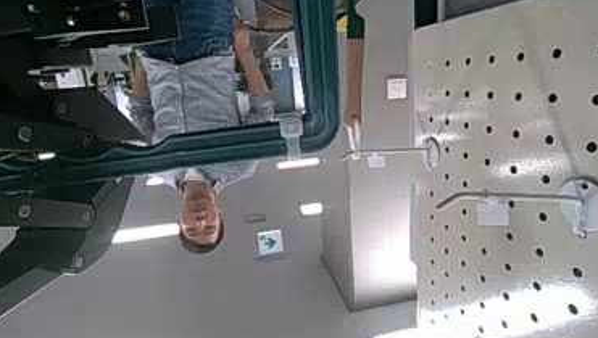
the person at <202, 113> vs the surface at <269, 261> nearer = The person at <202, 113>
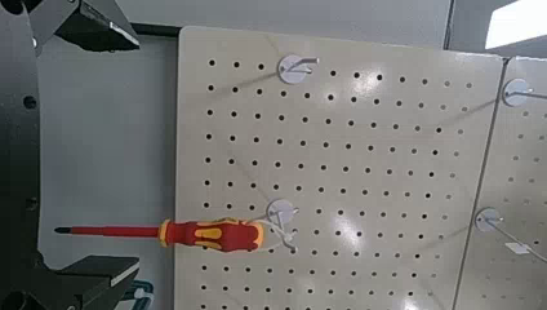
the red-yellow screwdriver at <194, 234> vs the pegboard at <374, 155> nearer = The red-yellow screwdriver
